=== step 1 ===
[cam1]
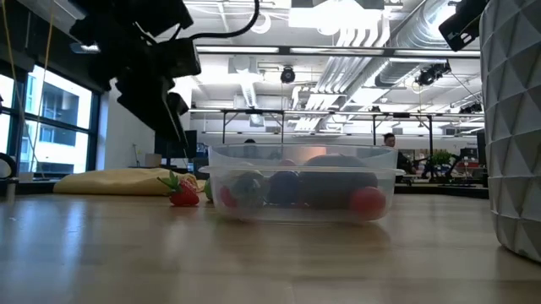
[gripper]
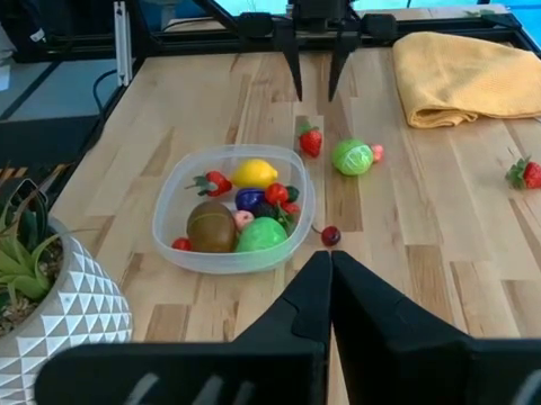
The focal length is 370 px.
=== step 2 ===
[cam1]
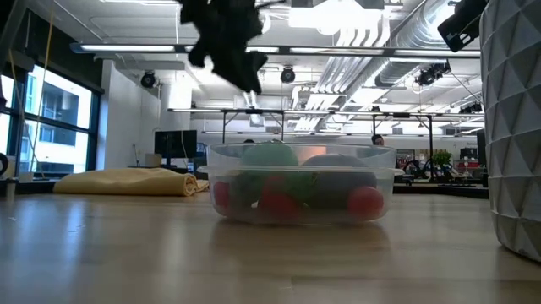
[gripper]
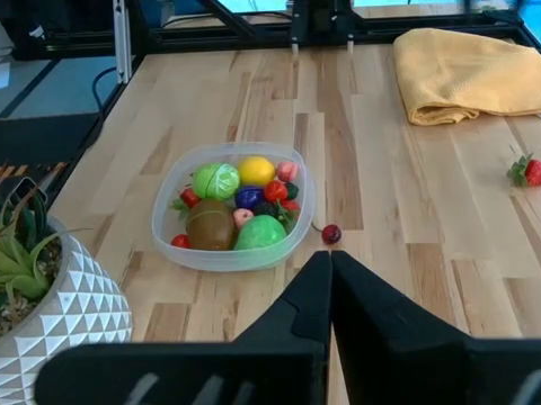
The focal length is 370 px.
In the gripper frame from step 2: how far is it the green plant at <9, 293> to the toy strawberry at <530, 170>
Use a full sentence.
Going straight from the green plant at <9, 293> to the toy strawberry at <530, 170> covers 51cm.
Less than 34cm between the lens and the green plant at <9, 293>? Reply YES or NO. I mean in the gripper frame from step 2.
YES
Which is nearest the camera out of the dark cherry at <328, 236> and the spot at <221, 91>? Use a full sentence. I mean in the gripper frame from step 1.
Looking at the dark cherry at <328, 236> and the spot at <221, 91>, the camera sits closer to the dark cherry at <328, 236>.
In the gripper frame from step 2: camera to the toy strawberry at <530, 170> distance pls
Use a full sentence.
The camera is separated from the toy strawberry at <530, 170> by 40cm.
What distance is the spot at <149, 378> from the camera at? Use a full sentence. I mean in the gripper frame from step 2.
The camera sees the spot at <149, 378> at a depth of 4cm.
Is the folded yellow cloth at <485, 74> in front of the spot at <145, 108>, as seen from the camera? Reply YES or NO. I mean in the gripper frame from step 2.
YES
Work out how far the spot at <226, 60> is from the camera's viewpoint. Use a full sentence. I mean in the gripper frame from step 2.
The spot at <226, 60> appears at a camera distance of 70cm.
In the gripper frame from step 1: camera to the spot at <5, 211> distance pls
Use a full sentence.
Relative to the camera, the spot at <5, 211> sits at a depth of 25cm.
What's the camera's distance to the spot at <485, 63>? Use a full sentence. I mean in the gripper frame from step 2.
From the lens, the spot at <485, 63> is about 53cm away.
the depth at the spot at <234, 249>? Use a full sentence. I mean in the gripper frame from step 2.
The distance from the camera to the spot at <234, 249> comes out to 38cm.
